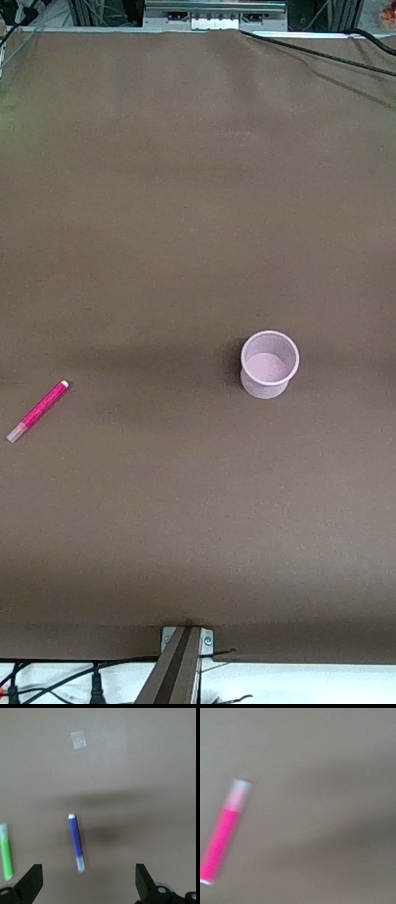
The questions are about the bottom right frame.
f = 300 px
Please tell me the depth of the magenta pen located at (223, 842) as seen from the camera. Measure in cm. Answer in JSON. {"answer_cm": 34.4}
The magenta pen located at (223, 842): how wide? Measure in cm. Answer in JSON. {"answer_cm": 2.4}
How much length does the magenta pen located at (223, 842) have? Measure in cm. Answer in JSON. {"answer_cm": 13.5}
